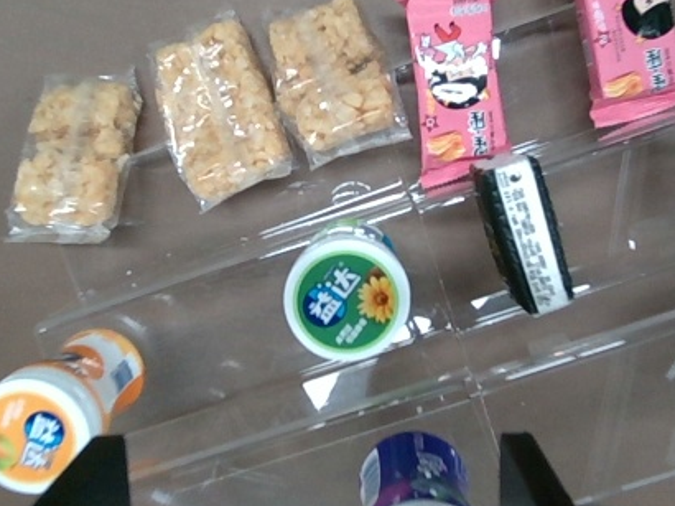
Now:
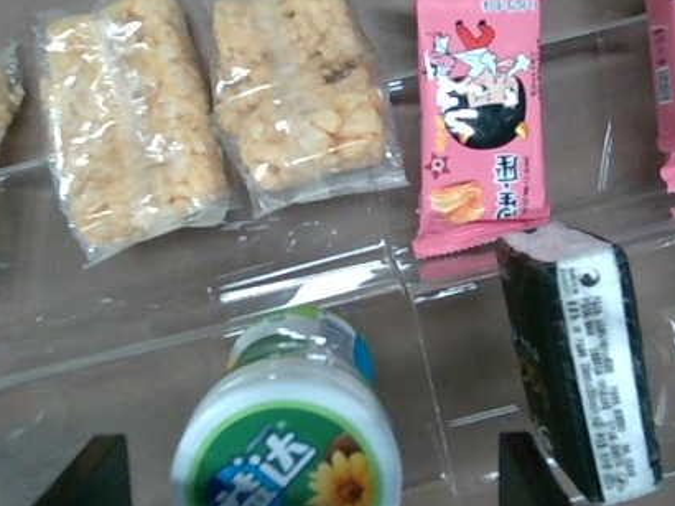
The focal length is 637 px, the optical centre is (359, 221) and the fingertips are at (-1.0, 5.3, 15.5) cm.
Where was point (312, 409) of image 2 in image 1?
[357, 254]
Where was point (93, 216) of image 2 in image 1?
[202, 178]
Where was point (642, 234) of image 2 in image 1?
[570, 156]
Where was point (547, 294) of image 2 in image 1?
[491, 188]
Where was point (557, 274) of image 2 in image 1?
[495, 176]
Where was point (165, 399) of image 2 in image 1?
[258, 294]
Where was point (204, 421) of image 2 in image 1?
[300, 264]
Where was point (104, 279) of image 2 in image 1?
[211, 224]
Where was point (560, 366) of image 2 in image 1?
[503, 231]
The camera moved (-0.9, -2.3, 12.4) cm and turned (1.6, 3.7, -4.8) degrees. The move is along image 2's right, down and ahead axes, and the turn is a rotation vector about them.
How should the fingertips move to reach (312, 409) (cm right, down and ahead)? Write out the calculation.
Match in image 1: (357, 254)
Lens distortion: small
Corrected for the turn = (357, 254) rotated by (-1.6, -3.7, 4.8) degrees = (312, 270)
Parallax in y = 270 - 409 = -139 px
Pixels from centre = 270 - 221 = 49 px
Depth = (focal length * move down - pixels from centre * move ahead) / parallax = (637 * (-2.3) - 49 * 12.4) / (-139) = (-1465.1 - 607.6) / (-139) = -2072.7 / (-139) = 14.9 cm
Right of the camera = (x - centre x) * depth / focal length = (312 - 359) * 14.9 / 637 = -1.1 cm
Down from the camera = (y - centre y) * depth / focal length = (409 - 221) * 14.9 / 637 = 4.4 cm
From the fingertips = (right, down, depth) - fingertips = (-1.1, 4.4, 14.9) - (-1.0, 5.3, 15.5) = (-0.1, -0.9, -0.6) cm
Would the fingertips close on that exact spot? yes
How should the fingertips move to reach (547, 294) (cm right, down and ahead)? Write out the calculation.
Match in image 1: (491, 188)
Lens distortion: small
Corrected for the turn = (491, 188) rotated by (-1.6, -3.7, 4.8) degrees = (450, 215)
Parallax in x = 450 - 547 = -97 px
Pixels from centre = 450 - 359 = 91 px
Depth = (focal length * move right - pixels from centre * move ahead) / parallax = (637 * (-0.9) - 91 * 12.4) / (-97) = (-573.3 - 1128.4) / (-97) = -1701.7 / (-97) = 17.5 cm
Right of the camera = (x - centre x) * depth / focal length = (547 - 359) * 17.5 / 637 = 5.2 cm
Down from the camera = (y - centre y) * depth / focal length = (294 - 221) * 17.5 / 637 = 2.0 cm
From the fingertips = (right, down, depth) - fingertips = (5.2, 2.0, 17.5) - (-1.0, 5.3, 15.5) = (6.2, -3.3, 2.0) cm
Would the fingertips close on that exact spot? no
